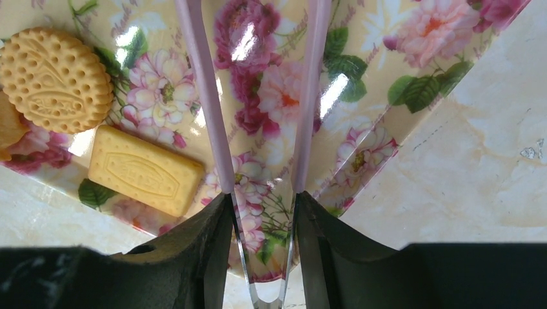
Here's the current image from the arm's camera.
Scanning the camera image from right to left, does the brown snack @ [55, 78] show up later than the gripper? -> yes
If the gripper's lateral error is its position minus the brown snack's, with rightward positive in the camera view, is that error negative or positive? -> positive
